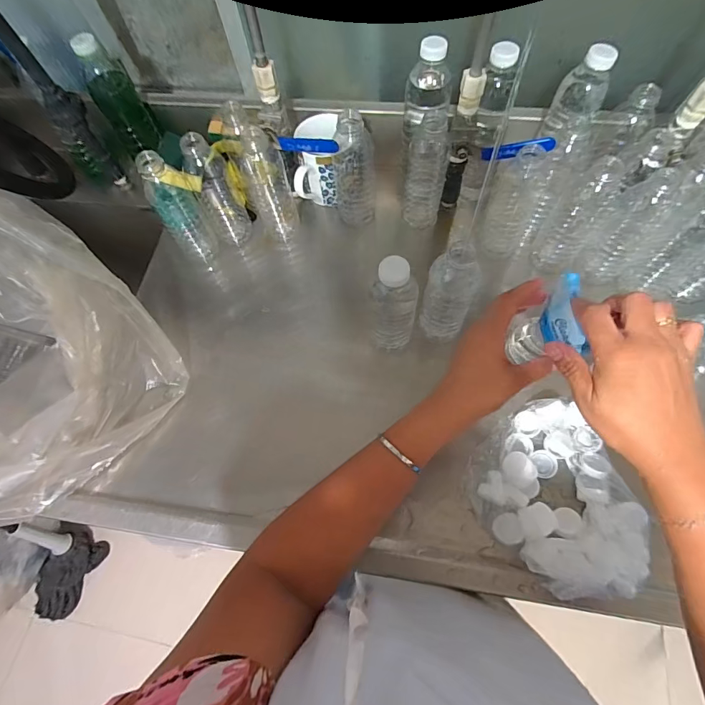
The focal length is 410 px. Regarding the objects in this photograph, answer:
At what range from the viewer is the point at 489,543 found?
0.46 meters

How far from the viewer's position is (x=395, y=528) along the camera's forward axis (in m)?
0.47

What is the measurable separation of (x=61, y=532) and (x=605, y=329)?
5.152 feet

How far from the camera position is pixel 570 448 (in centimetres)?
48.3

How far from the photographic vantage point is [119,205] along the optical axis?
0.77m

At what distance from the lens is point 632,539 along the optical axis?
0.42 meters

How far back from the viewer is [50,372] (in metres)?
0.55

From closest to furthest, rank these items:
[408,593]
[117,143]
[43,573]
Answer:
[408,593]
[117,143]
[43,573]

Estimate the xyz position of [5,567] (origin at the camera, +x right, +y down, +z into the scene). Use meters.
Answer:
(-0.959, 0.593, 1.129)

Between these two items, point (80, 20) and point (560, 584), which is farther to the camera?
point (80, 20)

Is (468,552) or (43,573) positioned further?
(43,573)

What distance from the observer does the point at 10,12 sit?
55.2cm

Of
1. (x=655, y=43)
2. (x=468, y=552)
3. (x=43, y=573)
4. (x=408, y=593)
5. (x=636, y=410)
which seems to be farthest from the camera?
(x=43, y=573)

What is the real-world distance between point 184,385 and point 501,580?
1.508ft

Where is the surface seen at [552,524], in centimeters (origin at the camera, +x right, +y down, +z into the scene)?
(21.5, 18.5, 44.1)

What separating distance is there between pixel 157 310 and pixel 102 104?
1.007ft

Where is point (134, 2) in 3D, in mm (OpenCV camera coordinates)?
(-343, -551, 643)

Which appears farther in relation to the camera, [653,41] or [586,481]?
[653,41]

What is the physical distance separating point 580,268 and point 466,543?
1.370ft

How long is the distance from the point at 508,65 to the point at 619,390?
0.41m

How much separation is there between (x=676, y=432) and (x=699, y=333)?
0.277 ft

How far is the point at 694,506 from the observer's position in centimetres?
28.0

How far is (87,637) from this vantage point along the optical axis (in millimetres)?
1295
